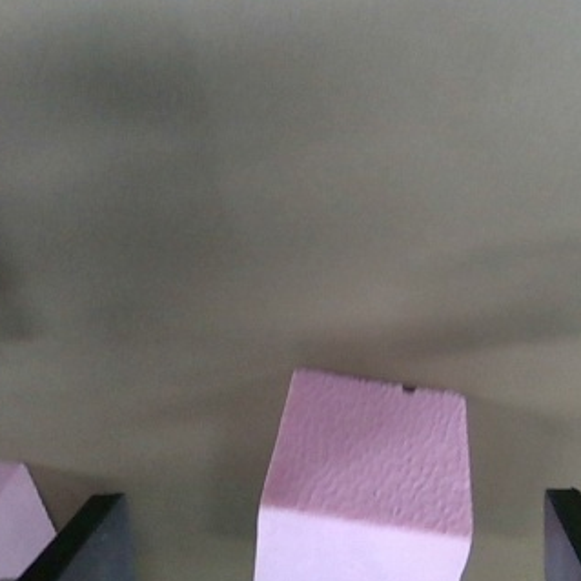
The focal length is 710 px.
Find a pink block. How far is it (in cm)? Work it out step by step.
Position in the image: (366, 507)
Edges: (261, 502), (470, 533)
Size in pixels = sqrt((470 - 261)^2 + (533 - 502)^2) = 211 px
Real size: about 5.8 cm
Depth = focal length * real size / size in pixels = 710 * 5.8 / 211 = 19.5 cm
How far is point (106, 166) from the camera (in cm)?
21.0
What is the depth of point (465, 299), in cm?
22.4
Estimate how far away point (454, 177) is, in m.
0.20
